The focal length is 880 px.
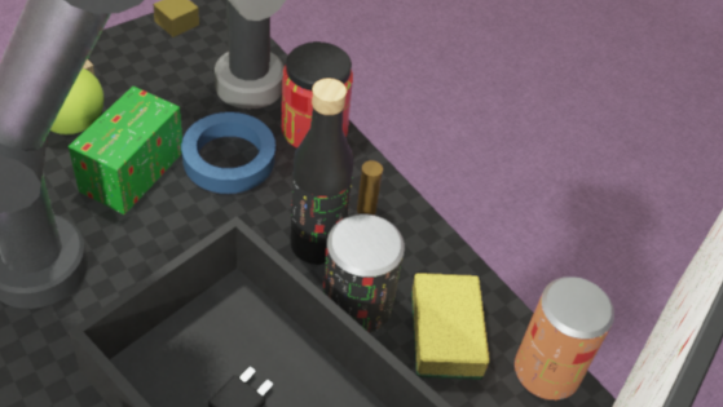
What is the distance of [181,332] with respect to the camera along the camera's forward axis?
88.8 centimetres

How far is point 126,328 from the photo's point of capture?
850mm

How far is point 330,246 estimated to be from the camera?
2.764 ft

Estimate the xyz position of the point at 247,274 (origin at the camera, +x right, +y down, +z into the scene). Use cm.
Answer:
(-12.1, 7.5, 93.3)

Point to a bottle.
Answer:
(321,175)

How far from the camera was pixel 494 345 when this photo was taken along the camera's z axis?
91.5 cm

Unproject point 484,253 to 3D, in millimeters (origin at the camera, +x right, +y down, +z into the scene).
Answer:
(267, 109, 1935)

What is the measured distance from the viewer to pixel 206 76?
113.7 centimetres

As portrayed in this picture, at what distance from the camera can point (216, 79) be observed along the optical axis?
1.095 meters

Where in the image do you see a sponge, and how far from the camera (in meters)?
[449,327], 0.882 meters

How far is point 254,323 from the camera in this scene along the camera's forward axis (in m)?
0.902

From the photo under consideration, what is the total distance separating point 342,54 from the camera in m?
1.014
